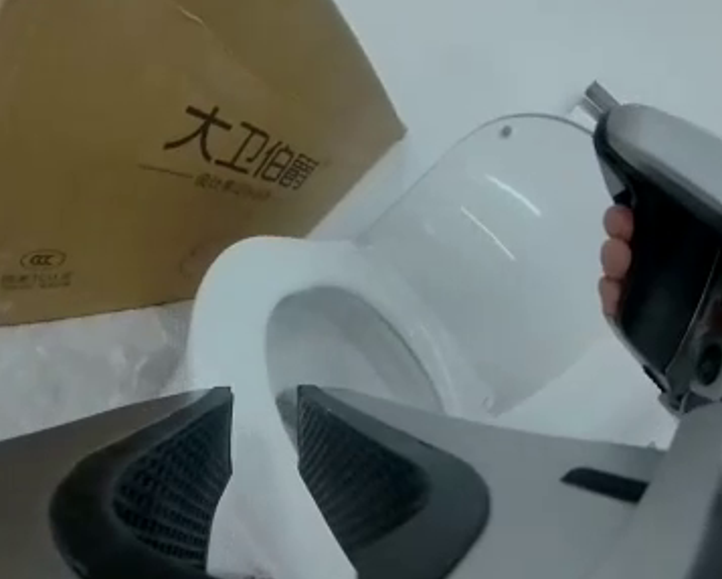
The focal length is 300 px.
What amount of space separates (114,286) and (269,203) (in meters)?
0.317

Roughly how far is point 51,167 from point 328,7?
34.9cm

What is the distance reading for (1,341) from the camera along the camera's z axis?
24.0cm

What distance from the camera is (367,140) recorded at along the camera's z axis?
0.615 meters

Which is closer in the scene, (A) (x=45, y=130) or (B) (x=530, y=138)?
(A) (x=45, y=130)

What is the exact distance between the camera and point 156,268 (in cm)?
43.5

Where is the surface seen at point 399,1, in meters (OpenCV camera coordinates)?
(0.167, -0.798, 0.663)

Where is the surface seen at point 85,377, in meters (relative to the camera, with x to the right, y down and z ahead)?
(-0.403, 0.157, 0.345)

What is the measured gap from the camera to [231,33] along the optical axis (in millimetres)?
211

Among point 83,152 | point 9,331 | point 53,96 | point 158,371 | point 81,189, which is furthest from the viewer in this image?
point 158,371

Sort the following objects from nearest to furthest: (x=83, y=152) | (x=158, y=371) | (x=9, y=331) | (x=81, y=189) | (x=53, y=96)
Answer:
(x=53, y=96)
(x=83, y=152)
(x=81, y=189)
(x=9, y=331)
(x=158, y=371)

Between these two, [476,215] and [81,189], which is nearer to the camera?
[81,189]

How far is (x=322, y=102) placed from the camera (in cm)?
40.5

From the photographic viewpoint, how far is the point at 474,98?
675 millimetres

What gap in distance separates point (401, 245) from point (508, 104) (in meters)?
0.508

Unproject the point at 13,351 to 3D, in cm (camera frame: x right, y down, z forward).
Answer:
(-46.3, 11.5, 25.3)

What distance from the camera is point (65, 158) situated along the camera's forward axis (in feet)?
0.590

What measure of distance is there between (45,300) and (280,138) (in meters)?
0.430

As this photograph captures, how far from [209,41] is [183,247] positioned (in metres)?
0.340

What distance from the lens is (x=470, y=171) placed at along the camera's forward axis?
1.449ft

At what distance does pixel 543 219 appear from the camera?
1.402 feet

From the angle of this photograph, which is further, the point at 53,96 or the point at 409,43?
the point at 409,43

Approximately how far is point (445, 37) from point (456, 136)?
280 millimetres
